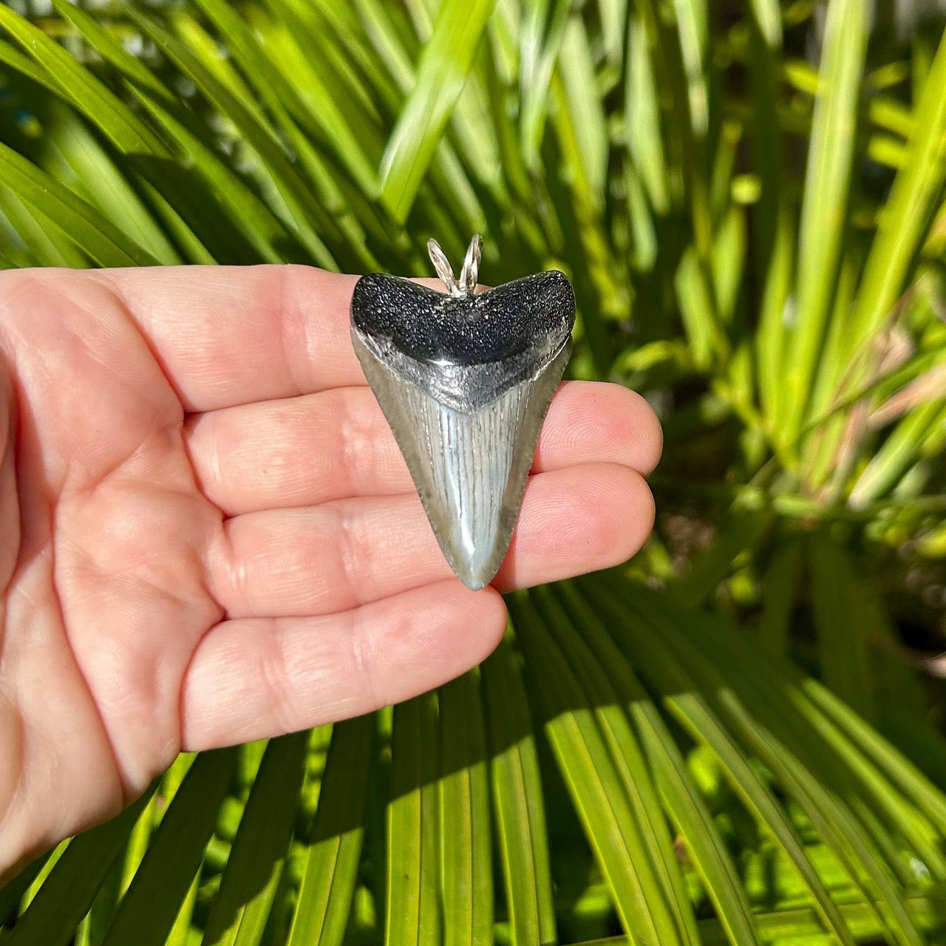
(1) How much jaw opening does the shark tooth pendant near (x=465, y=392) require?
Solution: 2.9 centimeters
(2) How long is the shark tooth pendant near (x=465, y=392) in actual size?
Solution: 5.7 centimeters
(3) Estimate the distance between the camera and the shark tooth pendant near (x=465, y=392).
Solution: 20.3 centimeters
